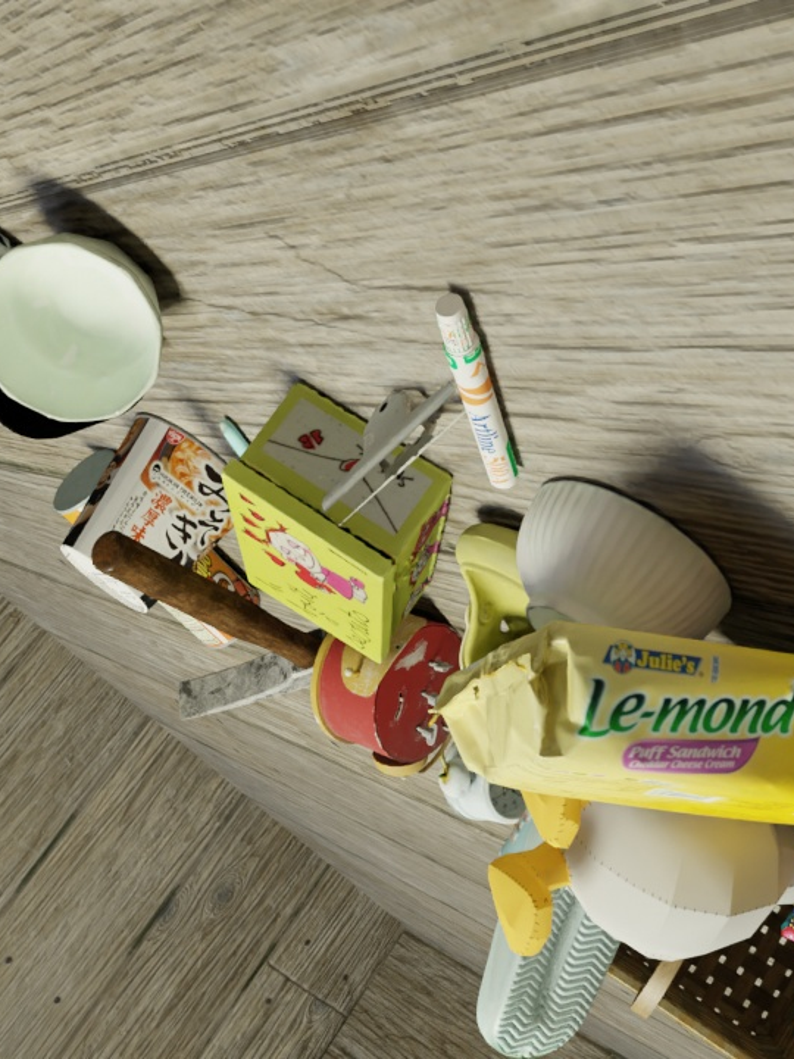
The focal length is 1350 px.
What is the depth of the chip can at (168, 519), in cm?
128.4
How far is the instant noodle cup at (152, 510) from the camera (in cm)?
108.5
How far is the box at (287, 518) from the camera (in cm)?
89.0
